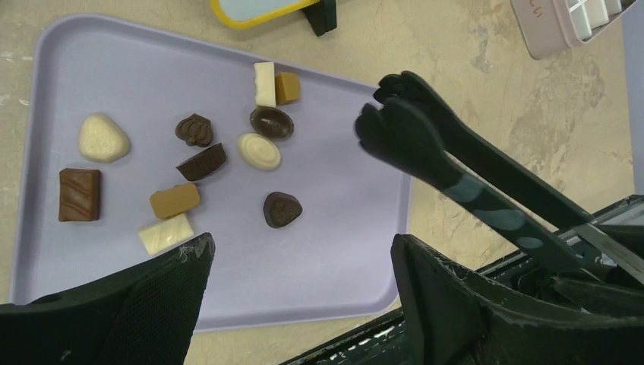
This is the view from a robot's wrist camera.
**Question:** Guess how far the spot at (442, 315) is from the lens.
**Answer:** 10.0 centimetres

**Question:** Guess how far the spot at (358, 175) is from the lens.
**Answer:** 31.8 centimetres

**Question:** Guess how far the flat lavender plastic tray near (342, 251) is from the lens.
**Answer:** 31.2 centimetres

